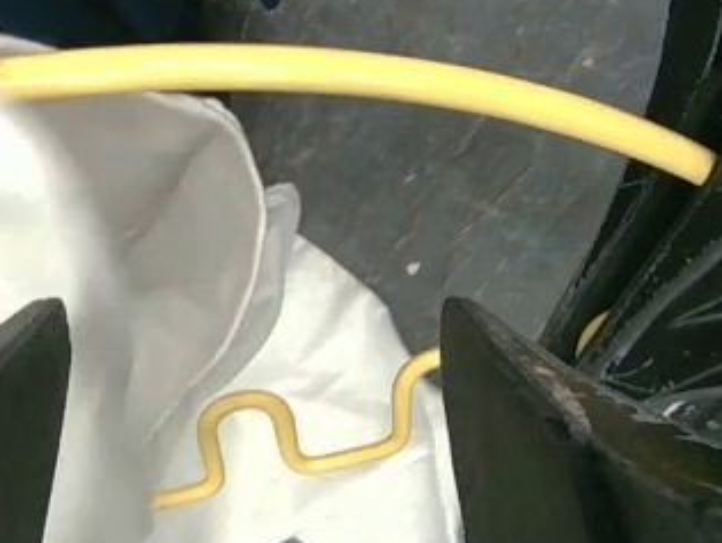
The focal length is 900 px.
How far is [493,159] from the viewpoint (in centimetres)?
53.6

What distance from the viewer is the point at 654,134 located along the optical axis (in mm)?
191

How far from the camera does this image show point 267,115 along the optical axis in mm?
575

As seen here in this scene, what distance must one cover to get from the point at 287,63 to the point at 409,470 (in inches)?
14.97

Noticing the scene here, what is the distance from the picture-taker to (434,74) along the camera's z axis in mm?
165

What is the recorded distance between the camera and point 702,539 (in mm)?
66

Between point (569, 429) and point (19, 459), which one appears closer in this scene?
point (569, 429)

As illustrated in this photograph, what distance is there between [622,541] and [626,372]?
0.14 metres

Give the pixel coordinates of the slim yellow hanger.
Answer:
(319, 69)

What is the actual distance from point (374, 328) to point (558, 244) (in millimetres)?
115

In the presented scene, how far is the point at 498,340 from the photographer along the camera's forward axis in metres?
0.12

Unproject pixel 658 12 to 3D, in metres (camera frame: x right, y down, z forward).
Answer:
(0.172, -0.150, 0.526)

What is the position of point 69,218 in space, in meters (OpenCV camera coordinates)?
(-0.053, -0.010, 0.160)

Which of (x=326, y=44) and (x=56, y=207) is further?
(x=326, y=44)

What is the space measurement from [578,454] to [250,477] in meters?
0.46

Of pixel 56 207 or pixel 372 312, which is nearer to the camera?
pixel 56 207

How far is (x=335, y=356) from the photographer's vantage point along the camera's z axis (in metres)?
0.54

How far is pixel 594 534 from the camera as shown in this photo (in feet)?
0.28
